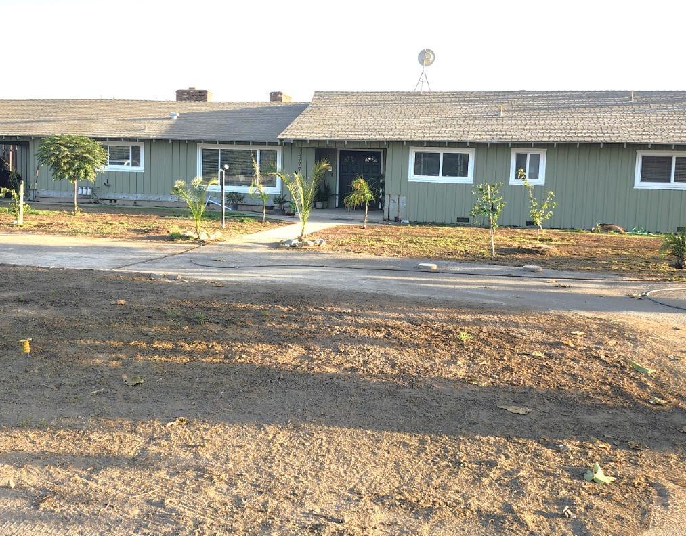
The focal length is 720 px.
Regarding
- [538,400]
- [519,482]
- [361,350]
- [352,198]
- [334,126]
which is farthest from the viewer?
[334,126]

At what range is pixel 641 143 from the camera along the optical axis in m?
19.4

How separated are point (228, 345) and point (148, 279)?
12.7 ft

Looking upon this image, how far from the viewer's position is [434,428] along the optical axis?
4884 mm

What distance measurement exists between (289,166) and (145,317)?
1719cm

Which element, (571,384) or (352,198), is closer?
(571,384)

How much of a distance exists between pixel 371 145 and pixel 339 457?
1853 cm

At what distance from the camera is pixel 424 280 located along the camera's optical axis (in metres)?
11.0

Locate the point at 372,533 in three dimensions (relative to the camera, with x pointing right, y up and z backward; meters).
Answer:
(0.14, -1.27, -3.56)

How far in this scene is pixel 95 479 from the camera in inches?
158

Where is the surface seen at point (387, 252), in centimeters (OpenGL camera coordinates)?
(88, 32, -1434)

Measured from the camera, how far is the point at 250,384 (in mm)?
5631

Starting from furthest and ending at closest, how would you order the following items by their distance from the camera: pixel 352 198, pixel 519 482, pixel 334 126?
1. pixel 334 126
2. pixel 352 198
3. pixel 519 482

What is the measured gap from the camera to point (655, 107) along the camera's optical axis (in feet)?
70.9

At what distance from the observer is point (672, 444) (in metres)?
4.76

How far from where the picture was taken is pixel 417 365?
20.6 feet

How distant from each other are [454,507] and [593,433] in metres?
1.53

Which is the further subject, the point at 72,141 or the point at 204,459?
the point at 72,141

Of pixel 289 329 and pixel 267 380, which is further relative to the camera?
pixel 289 329

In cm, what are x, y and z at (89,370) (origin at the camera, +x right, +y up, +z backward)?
(-205, -82, -584)

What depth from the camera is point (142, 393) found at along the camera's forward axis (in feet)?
17.6

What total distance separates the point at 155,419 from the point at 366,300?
173 inches

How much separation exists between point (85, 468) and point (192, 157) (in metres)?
21.8
